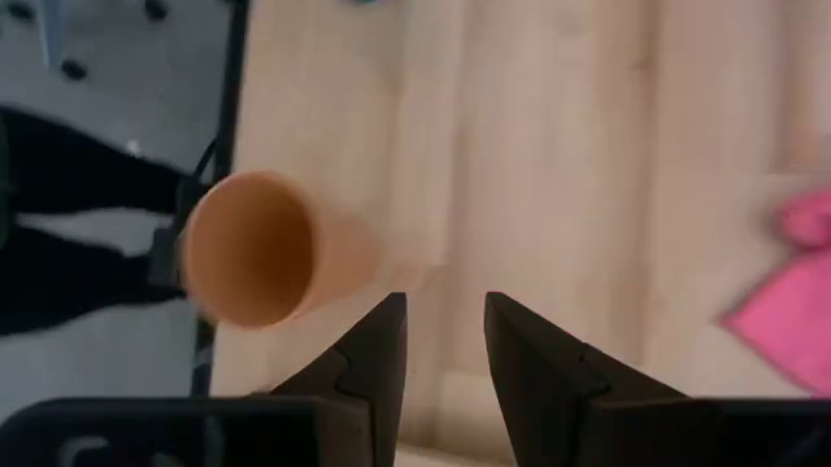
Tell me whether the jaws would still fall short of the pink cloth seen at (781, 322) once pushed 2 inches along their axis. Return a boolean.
true
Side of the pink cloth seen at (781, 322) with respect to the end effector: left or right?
right
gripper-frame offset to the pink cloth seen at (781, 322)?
right 8.6 inches, down 3.3 inches and forward 5.0 inches
